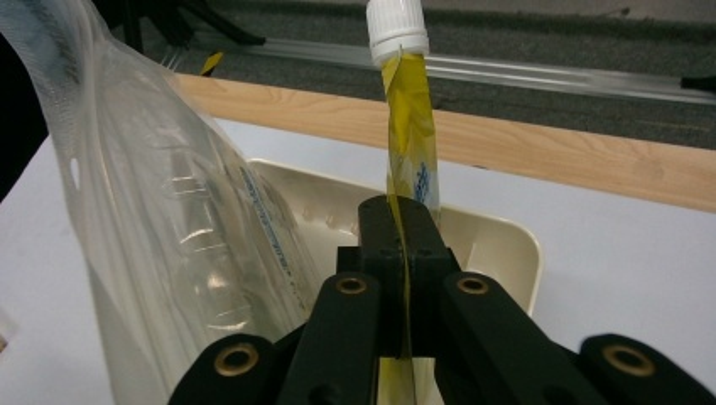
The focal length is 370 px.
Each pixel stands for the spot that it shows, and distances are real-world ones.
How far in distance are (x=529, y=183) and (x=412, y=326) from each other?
11.39 inches

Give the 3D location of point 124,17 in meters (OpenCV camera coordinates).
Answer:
(-0.827, -0.655, 1.291)

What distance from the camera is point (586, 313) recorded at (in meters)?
0.280

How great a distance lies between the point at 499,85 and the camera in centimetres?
109.2

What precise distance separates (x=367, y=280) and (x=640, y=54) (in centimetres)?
132.7

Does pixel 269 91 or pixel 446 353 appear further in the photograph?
pixel 269 91

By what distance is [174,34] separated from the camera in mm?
1423

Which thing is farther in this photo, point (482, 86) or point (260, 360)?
point (482, 86)

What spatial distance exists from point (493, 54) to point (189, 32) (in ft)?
3.818

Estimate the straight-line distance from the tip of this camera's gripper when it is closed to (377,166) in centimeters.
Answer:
26.0

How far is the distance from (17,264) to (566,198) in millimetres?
577

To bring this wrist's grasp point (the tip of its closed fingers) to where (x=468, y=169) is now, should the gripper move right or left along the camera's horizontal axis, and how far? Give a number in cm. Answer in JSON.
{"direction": "right", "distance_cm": 9.6}

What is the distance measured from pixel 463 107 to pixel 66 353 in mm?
1049

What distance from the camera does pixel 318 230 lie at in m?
0.347

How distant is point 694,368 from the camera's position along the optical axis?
25.4 centimetres

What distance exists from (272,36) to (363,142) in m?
1.182

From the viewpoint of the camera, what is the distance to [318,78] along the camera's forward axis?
127.3 cm

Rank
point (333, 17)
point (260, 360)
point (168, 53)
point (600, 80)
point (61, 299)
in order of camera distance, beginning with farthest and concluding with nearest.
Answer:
1. point (168, 53)
2. point (333, 17)
3. point (600, 80)
4. point (61, 299)
5. point (260, 360)

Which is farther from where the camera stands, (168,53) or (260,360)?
(168,53)

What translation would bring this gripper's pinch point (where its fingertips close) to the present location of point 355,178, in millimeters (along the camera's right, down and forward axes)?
(-11, -31, 255)

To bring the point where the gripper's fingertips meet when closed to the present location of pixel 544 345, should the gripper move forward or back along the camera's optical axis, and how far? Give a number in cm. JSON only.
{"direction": "back", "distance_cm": 5.7}

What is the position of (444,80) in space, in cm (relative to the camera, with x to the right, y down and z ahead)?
(27.3, -38.0, 114.1)

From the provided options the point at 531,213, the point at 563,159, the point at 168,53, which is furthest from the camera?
the point at 168,53

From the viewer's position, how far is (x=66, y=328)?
0.366 meters

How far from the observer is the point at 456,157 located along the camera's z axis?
1.233ft

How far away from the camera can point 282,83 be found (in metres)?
1.295

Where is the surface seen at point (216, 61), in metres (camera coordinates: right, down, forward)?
(-0.541, -0.542, 1.407)
